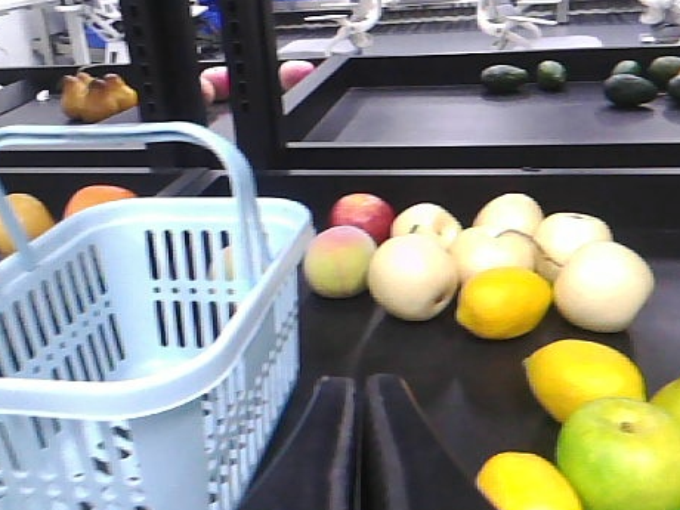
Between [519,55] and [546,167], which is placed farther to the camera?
[519,55]

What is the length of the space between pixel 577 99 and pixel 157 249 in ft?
3.56

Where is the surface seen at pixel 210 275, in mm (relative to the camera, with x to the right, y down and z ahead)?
(-114, 18, 646)

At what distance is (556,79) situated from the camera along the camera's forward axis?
1527 mm

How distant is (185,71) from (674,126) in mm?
816

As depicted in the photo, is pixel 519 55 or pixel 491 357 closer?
pixel 491 357

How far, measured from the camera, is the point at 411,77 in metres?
1.68

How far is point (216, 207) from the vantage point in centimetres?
60.3

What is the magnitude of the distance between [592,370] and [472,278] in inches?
6.95

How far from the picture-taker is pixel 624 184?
0.85 m

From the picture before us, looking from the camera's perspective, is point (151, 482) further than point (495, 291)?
No

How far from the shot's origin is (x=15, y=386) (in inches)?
14.40

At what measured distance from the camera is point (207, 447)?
1.384 ft

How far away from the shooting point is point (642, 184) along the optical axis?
84.8 cm

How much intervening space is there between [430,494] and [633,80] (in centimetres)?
143.0

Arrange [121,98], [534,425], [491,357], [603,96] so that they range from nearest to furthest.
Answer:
[534,425], [491,357], [603,96], [121,98]

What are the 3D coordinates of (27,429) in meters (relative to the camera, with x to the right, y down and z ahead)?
(-0.167, 0.093, 0.398)

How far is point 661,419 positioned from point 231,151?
0.30 meters

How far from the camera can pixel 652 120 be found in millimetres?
1286

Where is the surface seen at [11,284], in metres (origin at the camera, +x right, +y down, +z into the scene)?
(-0.225, 0.020, 0.508)

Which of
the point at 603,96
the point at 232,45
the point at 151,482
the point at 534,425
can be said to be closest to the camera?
the point at 151,482

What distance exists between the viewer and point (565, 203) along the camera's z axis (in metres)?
0.88

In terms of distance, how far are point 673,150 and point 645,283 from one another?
0.37 meters
